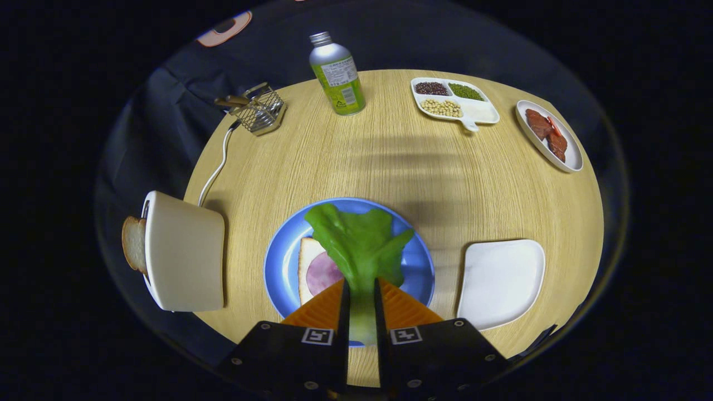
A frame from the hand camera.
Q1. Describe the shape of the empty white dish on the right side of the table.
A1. It is roughly rectangular with rounded corners.

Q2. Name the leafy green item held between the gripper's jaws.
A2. a lettuce leaf

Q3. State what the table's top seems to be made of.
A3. It seems to be made of light-coloured wood.

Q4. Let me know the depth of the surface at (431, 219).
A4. about 215 mm

